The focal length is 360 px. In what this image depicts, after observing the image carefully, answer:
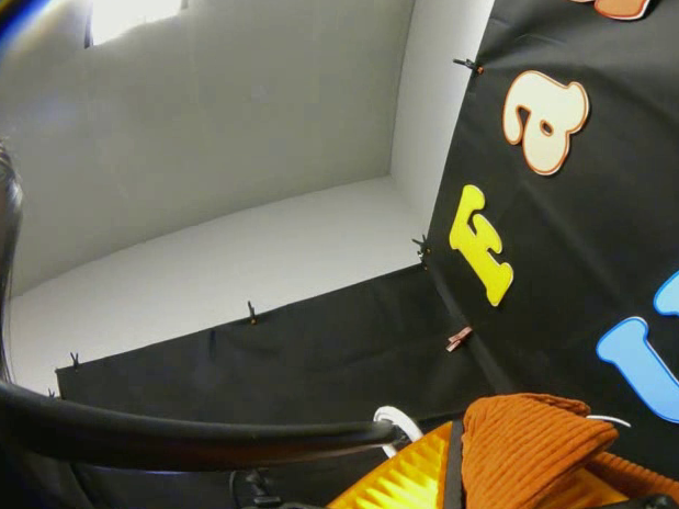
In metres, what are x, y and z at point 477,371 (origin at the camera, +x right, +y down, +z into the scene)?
(0.393, 0.403, 0.939)

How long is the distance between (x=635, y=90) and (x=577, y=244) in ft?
1.114

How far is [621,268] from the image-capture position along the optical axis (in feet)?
1.429

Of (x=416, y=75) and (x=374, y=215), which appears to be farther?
(x=374, y=215)

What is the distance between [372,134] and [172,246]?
176.4 centimetres

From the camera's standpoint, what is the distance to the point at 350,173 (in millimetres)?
2589

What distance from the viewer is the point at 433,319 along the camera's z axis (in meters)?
1.117

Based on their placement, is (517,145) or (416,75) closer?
(517,145)

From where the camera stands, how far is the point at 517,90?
0.610 meters

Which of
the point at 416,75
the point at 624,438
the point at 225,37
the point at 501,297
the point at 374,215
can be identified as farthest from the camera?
the point at 374,215

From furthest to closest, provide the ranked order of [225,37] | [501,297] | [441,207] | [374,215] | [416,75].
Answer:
1. [374,215]
2. [416,75]
3. [225,37]
4. [441,207]
5. [501,297]

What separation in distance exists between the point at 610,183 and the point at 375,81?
1954mm

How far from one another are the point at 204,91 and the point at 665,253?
222.0 centimetres

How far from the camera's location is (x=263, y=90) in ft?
6.230

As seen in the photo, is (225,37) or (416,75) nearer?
(225,37)

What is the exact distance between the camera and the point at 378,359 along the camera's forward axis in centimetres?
106.3

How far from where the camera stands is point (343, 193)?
2.577 metres

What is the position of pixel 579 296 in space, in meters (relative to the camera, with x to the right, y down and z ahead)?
(0.447, 0.093, 0.546)

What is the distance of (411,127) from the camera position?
1.980 meters

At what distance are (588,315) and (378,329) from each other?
2.342 ft

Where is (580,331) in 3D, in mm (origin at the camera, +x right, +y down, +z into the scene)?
(461, 179, 554)

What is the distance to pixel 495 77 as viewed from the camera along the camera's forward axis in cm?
67.3

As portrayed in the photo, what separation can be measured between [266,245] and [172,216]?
83.6 cm
